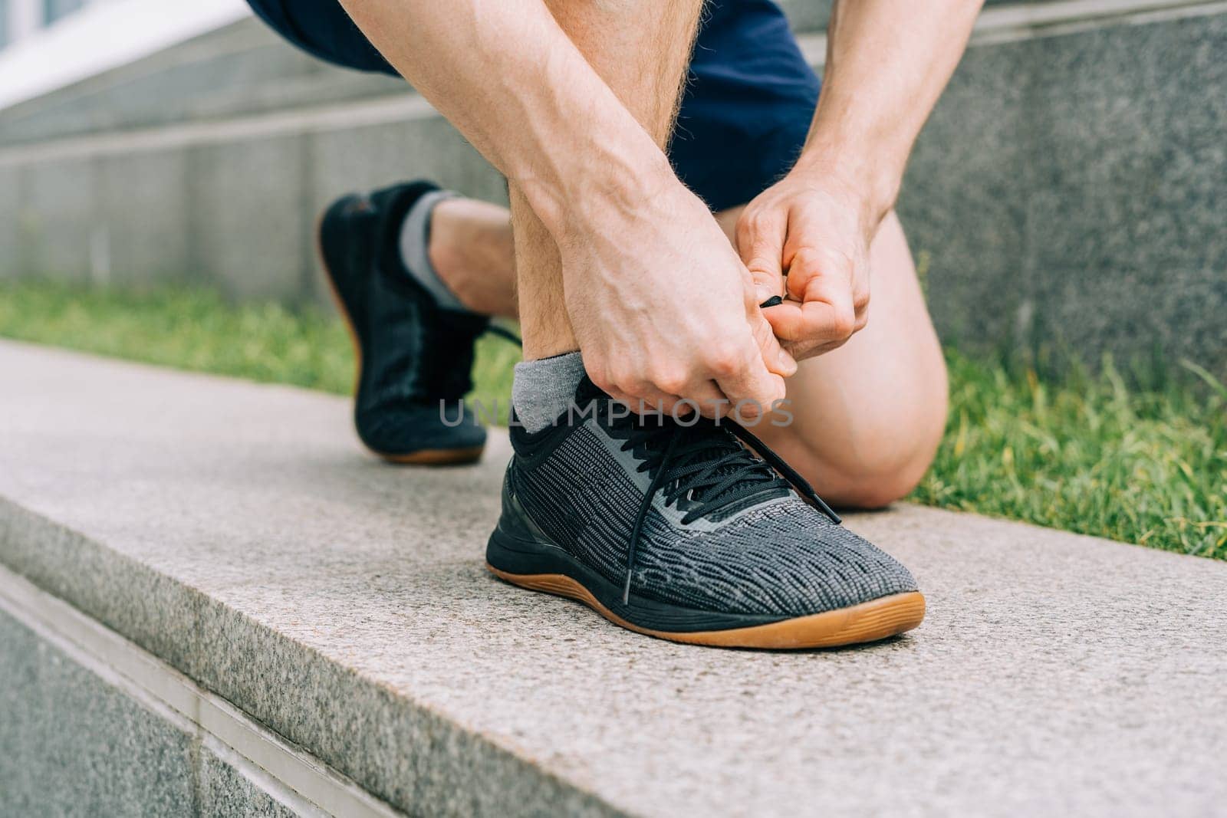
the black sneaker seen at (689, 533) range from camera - 1034 mm
